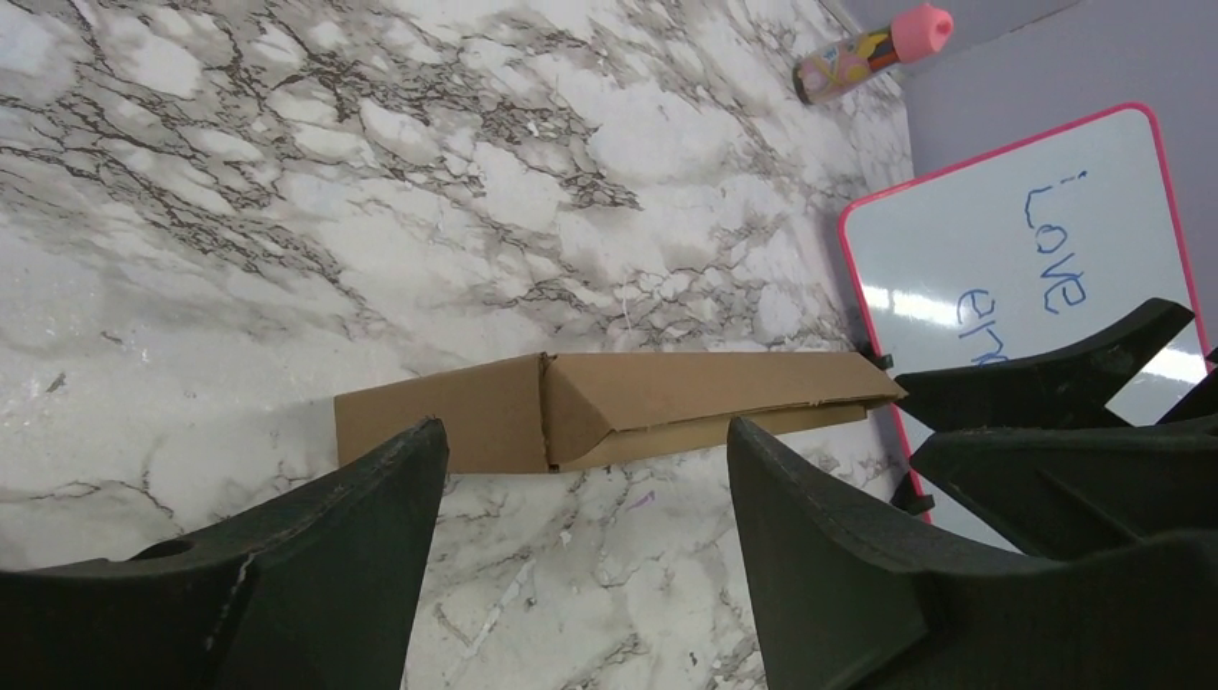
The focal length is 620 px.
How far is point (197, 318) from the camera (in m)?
0.22
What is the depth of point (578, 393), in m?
0.16
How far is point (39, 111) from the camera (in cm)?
19.5
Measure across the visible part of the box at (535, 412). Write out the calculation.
Actual span ≈ 23.4 cm
Endpoints: (336, 419), (886, 402)
Span in the image = √((886 - 336)² + (419 - 402)²) = 550 px
